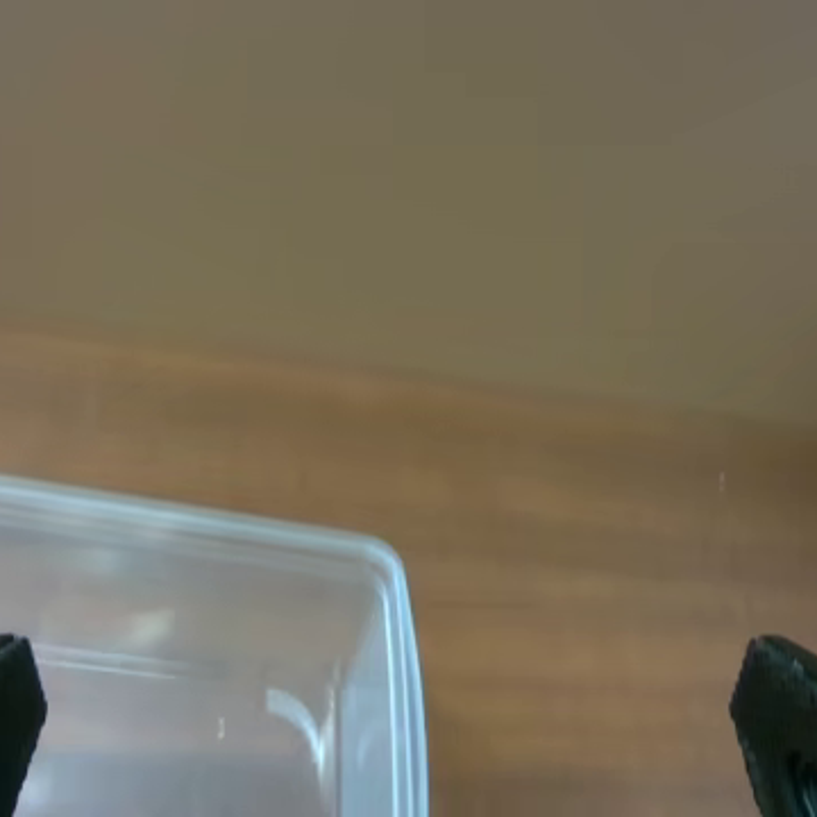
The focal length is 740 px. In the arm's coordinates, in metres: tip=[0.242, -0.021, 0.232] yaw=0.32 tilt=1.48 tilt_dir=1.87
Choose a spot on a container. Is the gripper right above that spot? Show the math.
Container: pixel (214, 622)
Going straight down, the gripper lands: below the image
Gap right in the image ≈ -0.042 m
Gap up in the image ≈ 0.195 m
Image right, in the arm's axes = (cos(yaw), sin(yaw)) = (cos(0.32), sin(0.32)) = (0.949, 0.315)
Image up, in the arm's axes = (-sin(yaw), cos(yaw)) = (-0.315, 0.949)
Move = gap right × image right + gap up × image up = -0.042 × (0.949, 0.315) + 0.195 × (-0.315, 0.949) = (-0.101, 0.172) m
Target = tip + move = (0.242, -0.021) + (-0.101, 0.172) = (0.141, 0.151) m
Distance to move = √((-0.101)² + 0.172²) = 0.199 m
Lined up (within 0.02 m)? 0.199 ≥ 0.02, so no
